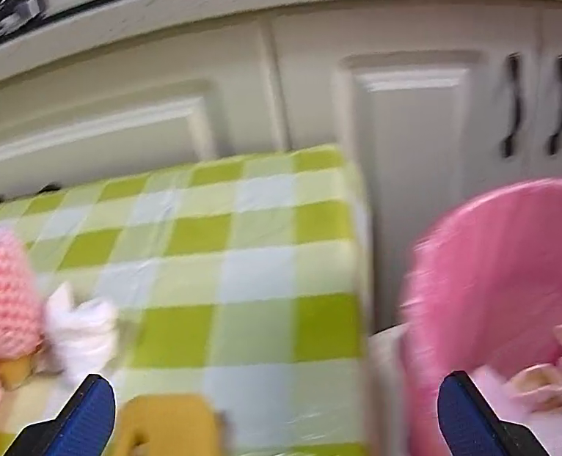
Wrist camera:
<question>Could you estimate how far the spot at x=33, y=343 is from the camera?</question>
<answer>About 26.1 centimetres</answer>
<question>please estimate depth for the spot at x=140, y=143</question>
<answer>About 51.1 centimetres</answer>
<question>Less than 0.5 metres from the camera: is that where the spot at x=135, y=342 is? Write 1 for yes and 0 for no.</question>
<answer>1</answer>
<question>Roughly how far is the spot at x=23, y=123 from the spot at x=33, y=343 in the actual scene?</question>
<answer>About 35.2 centimetres</answer>
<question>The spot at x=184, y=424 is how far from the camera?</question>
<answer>About 21.0 centimetres</answer>
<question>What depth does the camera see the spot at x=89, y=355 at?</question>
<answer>About 26.5 centimetres</answer>
